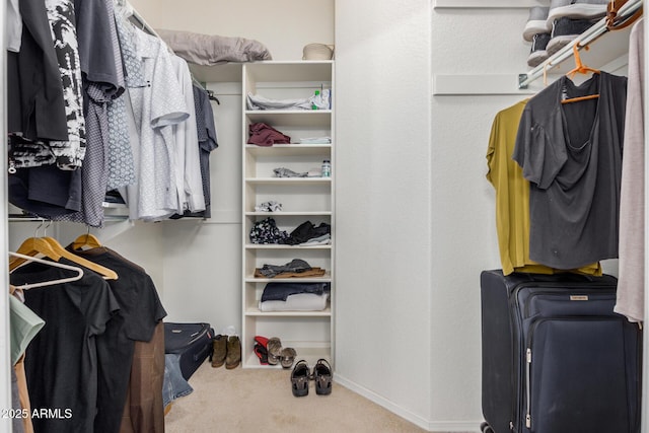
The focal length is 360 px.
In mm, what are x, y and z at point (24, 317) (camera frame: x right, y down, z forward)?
(-674, 228, 811)

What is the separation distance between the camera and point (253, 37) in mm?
2605

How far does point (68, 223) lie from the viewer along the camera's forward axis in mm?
1507

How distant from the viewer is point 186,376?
2.11 metres

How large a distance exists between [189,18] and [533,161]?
2.50 m

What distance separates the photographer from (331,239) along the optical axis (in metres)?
2.30

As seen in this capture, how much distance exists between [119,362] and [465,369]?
1.42 metres

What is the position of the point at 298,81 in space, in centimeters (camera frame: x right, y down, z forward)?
(-18, -96, 255)

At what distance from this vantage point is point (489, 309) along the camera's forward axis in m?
1.50

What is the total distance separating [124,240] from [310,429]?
144 centimetres

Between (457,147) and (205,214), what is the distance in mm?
1546

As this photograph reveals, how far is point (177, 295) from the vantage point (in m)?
2.65

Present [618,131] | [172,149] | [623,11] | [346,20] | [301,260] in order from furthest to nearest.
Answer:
[301,260] > [346,20] > [172,149] > [618,131] > [623,11]

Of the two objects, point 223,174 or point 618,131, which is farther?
point 223,174

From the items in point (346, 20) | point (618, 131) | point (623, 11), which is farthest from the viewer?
point (346, 20)

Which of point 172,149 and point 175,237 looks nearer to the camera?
point 172,149

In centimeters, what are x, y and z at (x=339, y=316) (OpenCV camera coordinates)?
(9, 59, 213)

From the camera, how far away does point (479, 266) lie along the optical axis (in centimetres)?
166

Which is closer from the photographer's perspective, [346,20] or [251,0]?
[346,20]

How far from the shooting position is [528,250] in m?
1.37

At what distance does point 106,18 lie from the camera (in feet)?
3.63

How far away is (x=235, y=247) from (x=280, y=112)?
1034 mm

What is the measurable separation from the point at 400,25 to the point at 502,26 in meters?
0.47
